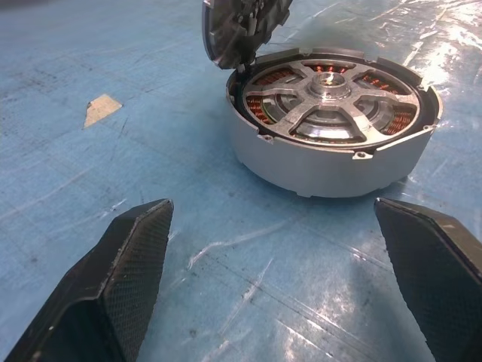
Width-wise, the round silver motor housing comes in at 3.4 inches.
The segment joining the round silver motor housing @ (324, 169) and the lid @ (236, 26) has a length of 2.8 inches.
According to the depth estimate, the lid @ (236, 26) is 5.0 inches from the camera.
